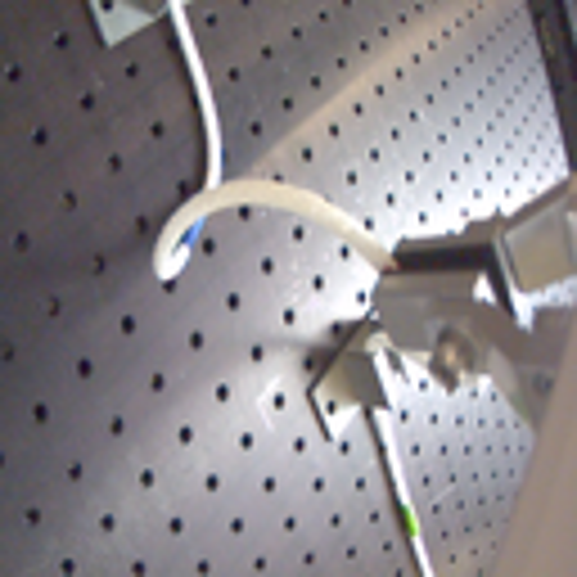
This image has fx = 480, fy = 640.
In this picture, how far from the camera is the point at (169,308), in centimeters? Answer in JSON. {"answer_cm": 21.9}
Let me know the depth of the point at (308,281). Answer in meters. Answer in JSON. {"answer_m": 0.268}
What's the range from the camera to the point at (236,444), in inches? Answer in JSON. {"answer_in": 9.5}
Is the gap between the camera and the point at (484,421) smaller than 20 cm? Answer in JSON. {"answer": false}
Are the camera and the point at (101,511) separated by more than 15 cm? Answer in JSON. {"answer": true}
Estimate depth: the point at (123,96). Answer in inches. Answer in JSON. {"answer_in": 8.0}
